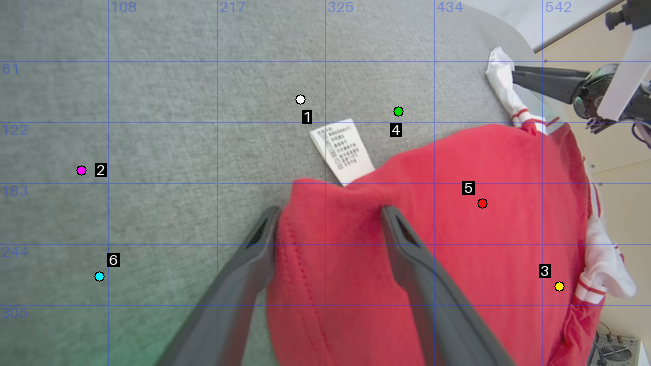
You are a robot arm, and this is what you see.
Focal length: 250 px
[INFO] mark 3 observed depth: 17.9 cm.
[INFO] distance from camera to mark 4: 15.4 cm.
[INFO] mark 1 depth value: 12.1 cm.
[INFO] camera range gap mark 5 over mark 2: 8.1 cm.
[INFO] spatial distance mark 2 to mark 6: 3.3 cm.
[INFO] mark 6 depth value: 7.0 cm.
